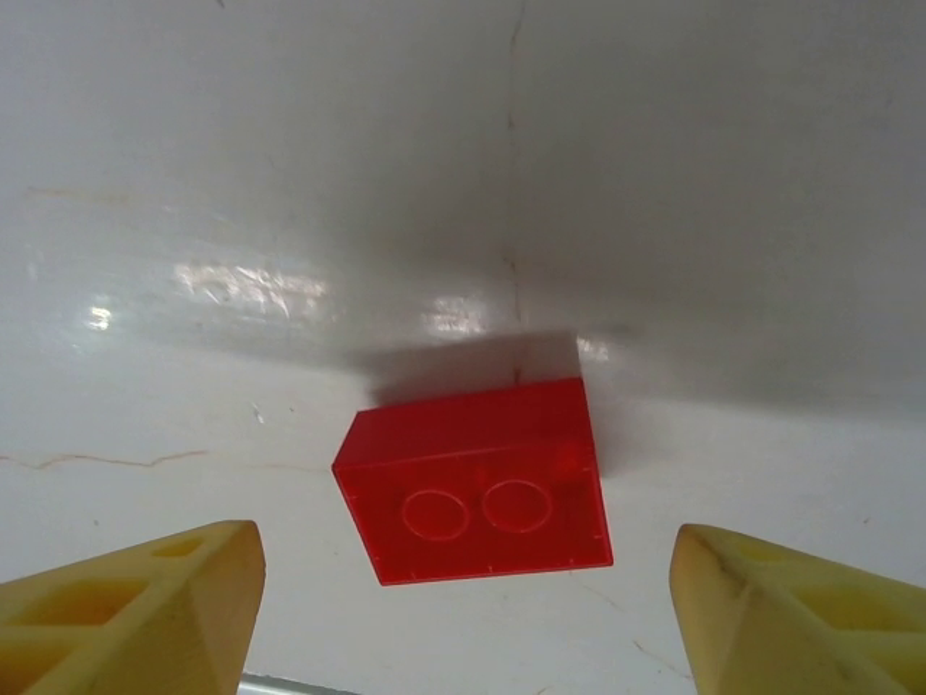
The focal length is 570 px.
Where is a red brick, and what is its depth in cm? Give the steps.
Pixel: (478, 500)
Endpoints: (348, 509), (598, 470)
Apparent size = √((598 - 348)² + (509 - 470)²) = 253 px
Physical size ≈ 4.8 cm
Depth = focal length × physical size / apparent size = 570 × 4.8 / 253 = 10.8 cm
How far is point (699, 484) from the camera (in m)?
0.125
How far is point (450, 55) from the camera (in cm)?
9.2
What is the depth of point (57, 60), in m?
0.099
